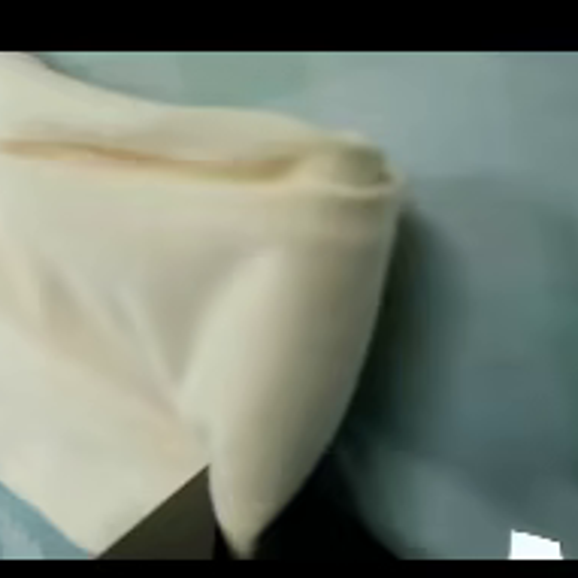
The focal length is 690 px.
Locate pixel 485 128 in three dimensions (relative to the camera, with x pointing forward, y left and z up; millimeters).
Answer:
(129, -35, 28)

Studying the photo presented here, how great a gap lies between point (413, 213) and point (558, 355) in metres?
0.04

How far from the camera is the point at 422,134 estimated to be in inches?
5.53

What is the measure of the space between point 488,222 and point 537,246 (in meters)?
0.01

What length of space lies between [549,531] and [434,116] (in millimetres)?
87

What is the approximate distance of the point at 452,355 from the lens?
149 millimetres

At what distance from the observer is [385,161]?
149 mm

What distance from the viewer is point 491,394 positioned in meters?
0.14

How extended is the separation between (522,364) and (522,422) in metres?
0.01

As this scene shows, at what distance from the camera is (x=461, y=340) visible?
0.481 feet

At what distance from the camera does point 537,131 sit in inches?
4.69

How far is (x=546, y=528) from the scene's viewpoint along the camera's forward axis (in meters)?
0.14

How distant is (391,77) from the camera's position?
0.14 meters

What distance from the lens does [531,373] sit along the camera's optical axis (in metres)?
0.14

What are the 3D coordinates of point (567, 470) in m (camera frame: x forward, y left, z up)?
(0.135, -0.053, -0.035)

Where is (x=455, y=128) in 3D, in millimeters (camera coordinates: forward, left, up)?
(134, -31, 30)

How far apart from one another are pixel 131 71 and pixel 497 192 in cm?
10.7

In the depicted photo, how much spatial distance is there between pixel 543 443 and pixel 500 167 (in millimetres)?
54
